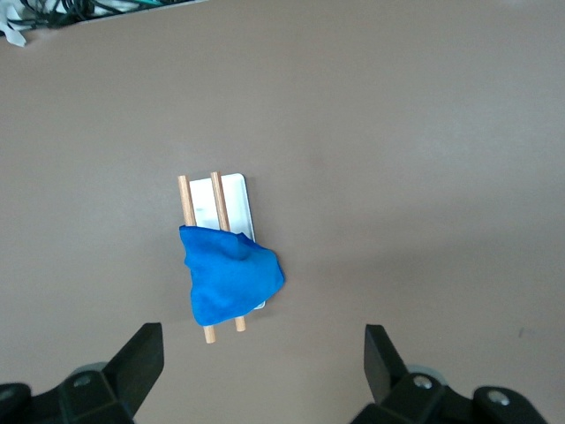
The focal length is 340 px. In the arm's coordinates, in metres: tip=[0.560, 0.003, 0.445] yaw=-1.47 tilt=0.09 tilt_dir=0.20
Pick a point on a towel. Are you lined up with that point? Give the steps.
Towel: pixel (236, 273)
Spot straight below the gripper: (282, 250)
Error right in the picture ≈ -0.065 m
Error up in the picture ≈ -0.020 m
Picture right, in the arm's axes = (cos(yaw), sin(yaw)) = (cos(-1.47), sin(-1.47)) = (0.101, -0.995)
Picture up, in the arm's axes = (-sin(yaw), cos(yaw)) = (0.995, 0.101)
Move = error right · picture right + error up · picture up = -0.065 · (0.101, -0.995) + (-0.020) · (0.995, 0.101) = (-0.026, 0.063) m
Goal = tip + move = (0.560, 0.003) + (-0.026, 0.063) = (0.534, 0.066) m
Distance to move = √((-0.026)² + 0.063²) = 0.068 m
Lined up (within 0.02 m)? 0.068 ≥ 0.02, so no
